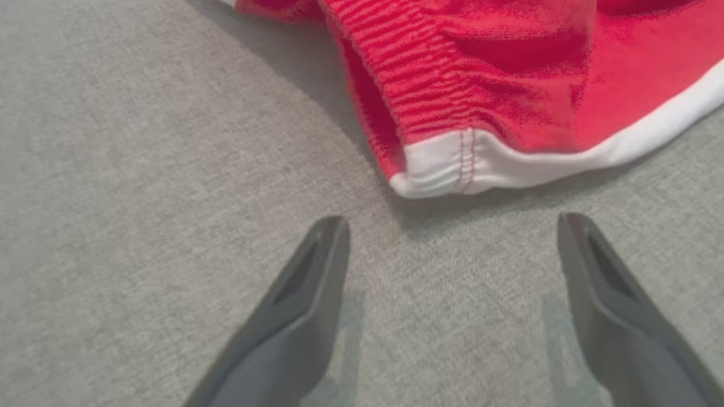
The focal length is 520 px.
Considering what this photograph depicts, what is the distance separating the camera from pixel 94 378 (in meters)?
0.115

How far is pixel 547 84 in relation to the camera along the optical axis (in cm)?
11.7

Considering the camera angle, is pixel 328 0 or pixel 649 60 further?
pixel 649 60

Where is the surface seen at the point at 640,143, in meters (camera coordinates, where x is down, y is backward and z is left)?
(-0.016, -0.132, -0.076)

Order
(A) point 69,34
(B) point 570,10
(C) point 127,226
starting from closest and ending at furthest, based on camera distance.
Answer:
(B) point 570,10
(C) point 127,226
(A) point 69,34

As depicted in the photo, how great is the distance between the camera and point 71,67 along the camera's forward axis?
181 millimetres

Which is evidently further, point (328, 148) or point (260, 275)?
point (328, 148)

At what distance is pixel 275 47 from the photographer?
180mm

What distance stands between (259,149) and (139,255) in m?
0.040

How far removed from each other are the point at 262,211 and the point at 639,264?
95 millimetres

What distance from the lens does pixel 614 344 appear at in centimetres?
7.2

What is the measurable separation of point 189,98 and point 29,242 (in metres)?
0.056

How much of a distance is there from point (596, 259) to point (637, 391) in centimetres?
2.6

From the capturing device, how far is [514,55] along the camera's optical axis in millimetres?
116

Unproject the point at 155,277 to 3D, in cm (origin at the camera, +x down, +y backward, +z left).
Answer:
(1.7, -12.8, 4.6)

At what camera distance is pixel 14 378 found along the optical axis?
0.382 ft

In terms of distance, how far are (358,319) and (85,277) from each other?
0.062 meters

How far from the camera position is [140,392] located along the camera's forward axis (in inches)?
4.43

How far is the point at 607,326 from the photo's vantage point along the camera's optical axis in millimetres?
73

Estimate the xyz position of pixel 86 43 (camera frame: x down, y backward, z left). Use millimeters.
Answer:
(-53, -190, 90)

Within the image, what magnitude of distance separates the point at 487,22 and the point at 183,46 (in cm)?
11.1

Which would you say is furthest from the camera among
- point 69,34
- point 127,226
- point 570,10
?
point 69,34

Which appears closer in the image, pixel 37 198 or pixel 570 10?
pixel 570 10
